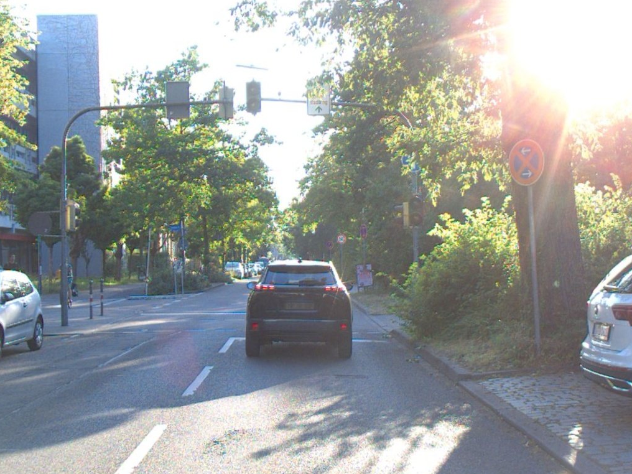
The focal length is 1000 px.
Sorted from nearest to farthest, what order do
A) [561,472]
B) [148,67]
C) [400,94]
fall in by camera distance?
[561,472]
[400,94]
[148,67]

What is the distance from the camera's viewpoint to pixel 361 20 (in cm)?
1431

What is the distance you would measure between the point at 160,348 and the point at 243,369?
4.08 metres

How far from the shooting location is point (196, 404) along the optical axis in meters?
11.1

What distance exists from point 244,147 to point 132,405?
4409 cm

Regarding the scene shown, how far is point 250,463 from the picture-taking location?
304 inches

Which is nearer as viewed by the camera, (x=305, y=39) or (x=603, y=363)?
(x=603, y=363)

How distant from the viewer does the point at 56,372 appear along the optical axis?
14963mm

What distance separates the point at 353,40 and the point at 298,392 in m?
4.76

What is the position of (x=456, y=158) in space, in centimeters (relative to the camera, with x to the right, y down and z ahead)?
(209, -111, 1498)

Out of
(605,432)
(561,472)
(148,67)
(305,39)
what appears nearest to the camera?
(561,472)

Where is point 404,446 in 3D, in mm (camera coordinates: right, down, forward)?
(760, 1732, 8661)

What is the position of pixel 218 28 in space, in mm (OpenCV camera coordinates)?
(-1376, -2799, 14196)

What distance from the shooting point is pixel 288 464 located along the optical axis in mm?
7758

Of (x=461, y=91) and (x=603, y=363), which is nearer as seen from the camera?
(x=603, y=363)

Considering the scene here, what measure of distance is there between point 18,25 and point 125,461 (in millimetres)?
18646

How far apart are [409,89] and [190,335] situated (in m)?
11.0

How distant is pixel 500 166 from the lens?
15.4 metres

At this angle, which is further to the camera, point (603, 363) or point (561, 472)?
point (603, 363)

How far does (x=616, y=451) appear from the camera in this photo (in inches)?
324

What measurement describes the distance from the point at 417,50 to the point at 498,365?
425 cm

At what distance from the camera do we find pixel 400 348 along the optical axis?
19332 mm

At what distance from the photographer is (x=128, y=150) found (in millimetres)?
54593
